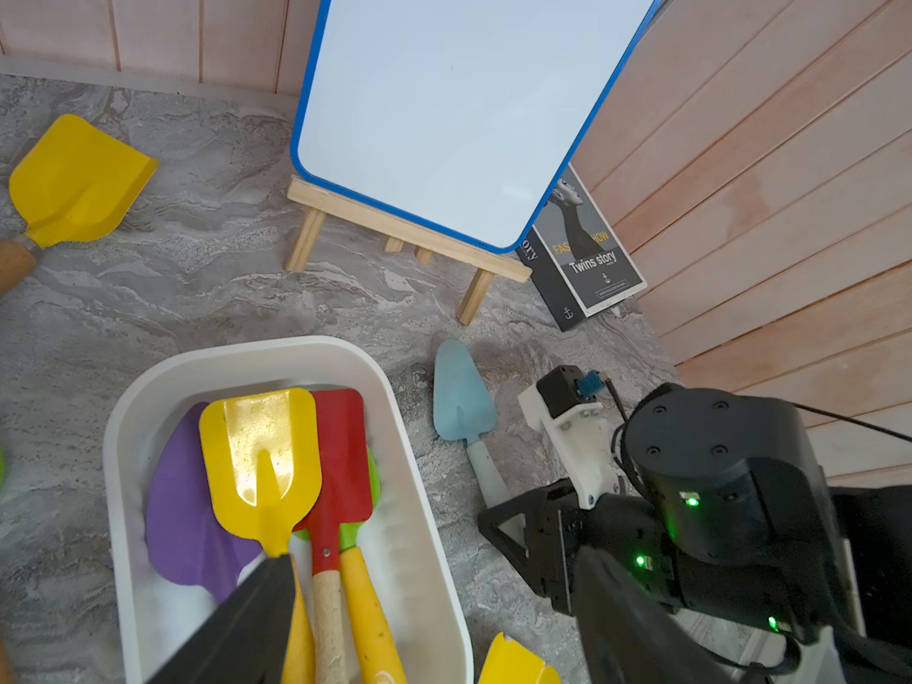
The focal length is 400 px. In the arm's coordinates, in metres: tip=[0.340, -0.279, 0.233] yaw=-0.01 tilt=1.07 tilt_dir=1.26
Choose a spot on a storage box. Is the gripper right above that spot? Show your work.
Storage box: at (132, 420)
Where the gripper would land: (276, 585)
Offset right in the picture ≈ -0.097 m
Offset up in the picture ≈ 0.072 m
Picture right, in the arm's axes = (cos(yaw), sin(yaw)) = (cos(-0.01), sin(-0.01)) = (1.000, -0.010)
Picture up, in the arm's axes = (-sin(yaw), cos(yaw)) = (0.010, 1.000)
Move = offset right × picture right + offset up × picture up = -0.097 × (1.000, -0.010) + 0.072 × (0.010, 1.000) = (-0.096, 0.073) m
Goal = tip + move = (0.340, -0.279) + (-0.096, 0.073) = (0.244, -0.206) m
Distance to move = √((-0.096)² + 0.073²) = 0.121 m
Lined up (within 0.02 m)? 0.121 ≥ 0.02, so no
